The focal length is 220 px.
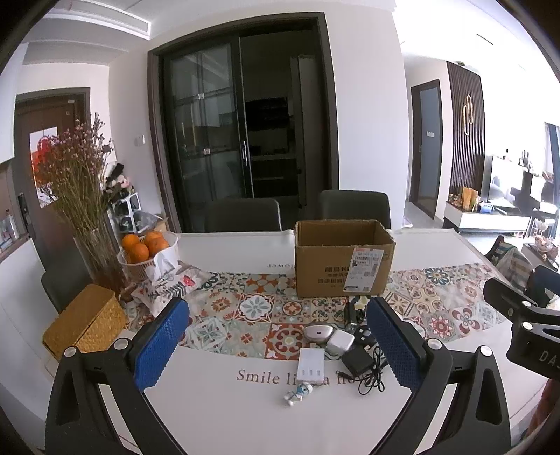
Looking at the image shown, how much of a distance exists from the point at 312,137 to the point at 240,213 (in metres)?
1.11

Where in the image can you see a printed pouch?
[168, 283]

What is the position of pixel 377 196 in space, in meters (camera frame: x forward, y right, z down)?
(0.982, 0.499, -0.206)

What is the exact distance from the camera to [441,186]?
231.9 centimetres

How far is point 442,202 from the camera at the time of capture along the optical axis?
2324 mm

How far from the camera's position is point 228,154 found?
1707mm

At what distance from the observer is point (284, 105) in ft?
9.38

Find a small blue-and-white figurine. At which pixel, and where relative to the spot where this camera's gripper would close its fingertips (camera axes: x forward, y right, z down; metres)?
(297, 392), offset (0.162, 0.033, 0.225)

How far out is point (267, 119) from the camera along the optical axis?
3.02 m

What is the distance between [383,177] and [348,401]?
5.379 ft

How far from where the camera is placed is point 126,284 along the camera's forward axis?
0.58 m

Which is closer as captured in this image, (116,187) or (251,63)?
(116,187)

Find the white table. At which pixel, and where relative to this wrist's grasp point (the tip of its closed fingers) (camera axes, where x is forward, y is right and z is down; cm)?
[245, 420], offset (13.2, -5.4, 27.3)

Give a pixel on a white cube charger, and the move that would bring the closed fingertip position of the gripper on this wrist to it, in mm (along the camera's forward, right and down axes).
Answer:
(340, 342), offset (241, 123, 169)

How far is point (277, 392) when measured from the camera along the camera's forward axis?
313 millimetres

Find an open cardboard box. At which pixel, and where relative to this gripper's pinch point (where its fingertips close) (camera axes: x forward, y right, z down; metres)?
[345,258], offset (0.338, 0.153, 0.012)

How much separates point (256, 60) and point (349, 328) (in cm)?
357.6

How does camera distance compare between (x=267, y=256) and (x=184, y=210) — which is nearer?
(x=267, y=256)

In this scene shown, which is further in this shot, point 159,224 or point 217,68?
point 159,224

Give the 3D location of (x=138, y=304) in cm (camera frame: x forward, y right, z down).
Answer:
(52.4, -41.4, 19.8)

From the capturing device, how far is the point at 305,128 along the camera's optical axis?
163.7 cm

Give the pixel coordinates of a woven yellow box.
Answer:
(84, 321)

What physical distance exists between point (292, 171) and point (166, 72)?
249.2 cm
